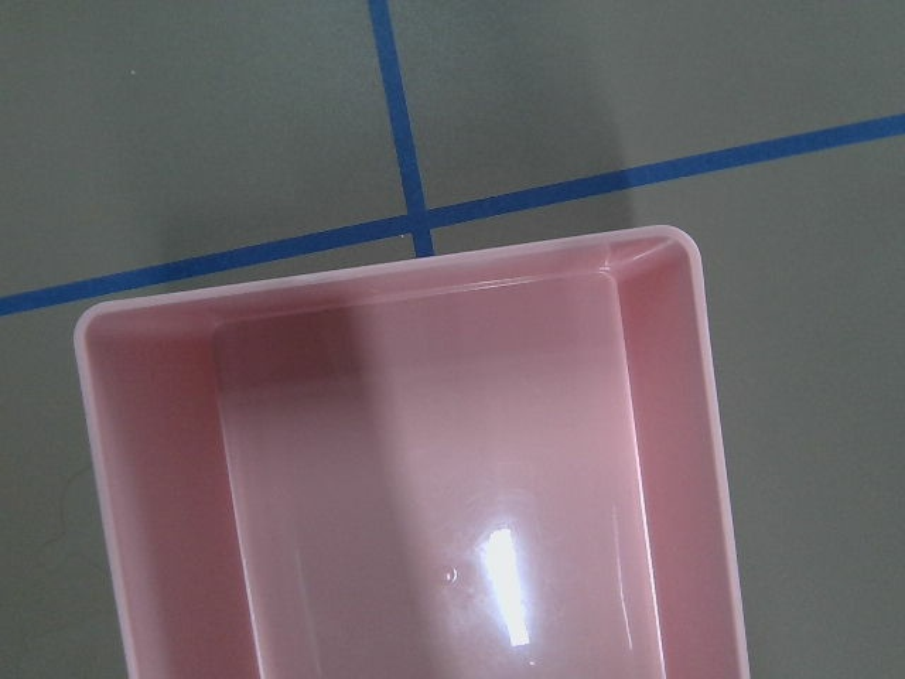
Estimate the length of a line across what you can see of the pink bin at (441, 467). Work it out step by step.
Physical span ≈ 24.3 cm
Edge pixels: (105, 522), (720, 449)
Apparent span = √((720 − 105)² + (522 − 449)²) = 619 px
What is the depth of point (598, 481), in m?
0.351
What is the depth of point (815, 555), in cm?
35.0
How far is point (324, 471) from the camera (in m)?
0.358
